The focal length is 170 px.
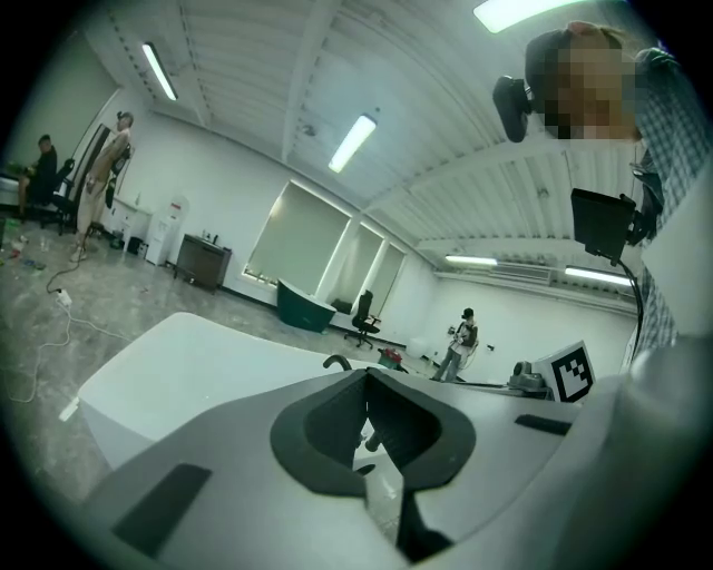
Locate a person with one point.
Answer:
(459, 340)

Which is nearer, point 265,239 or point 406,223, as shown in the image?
point 265,239

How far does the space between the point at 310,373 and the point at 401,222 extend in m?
3.975

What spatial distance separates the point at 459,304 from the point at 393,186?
3.758m

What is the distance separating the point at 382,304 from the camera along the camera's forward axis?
15.726ft

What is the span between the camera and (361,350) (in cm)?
348.8

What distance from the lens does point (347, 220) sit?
4098 mm

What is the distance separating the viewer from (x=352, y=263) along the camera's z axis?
427.3cm

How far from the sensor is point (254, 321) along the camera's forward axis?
2.496 metres

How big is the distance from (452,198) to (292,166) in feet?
10.543

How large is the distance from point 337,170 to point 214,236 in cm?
276.5

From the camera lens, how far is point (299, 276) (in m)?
3.778

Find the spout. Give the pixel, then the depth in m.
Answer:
[339, 357], 0.522 m

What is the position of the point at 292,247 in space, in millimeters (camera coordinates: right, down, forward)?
(-1569, -823, 3633)

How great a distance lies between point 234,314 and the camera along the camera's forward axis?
2325 mm

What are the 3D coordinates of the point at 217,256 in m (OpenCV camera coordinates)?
(-2.537, -0.481, 2.435)

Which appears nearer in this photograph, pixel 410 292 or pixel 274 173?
pixel 274 173

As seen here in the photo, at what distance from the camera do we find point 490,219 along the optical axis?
2.426 metres

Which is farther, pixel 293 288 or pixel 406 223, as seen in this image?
pixel 406 223
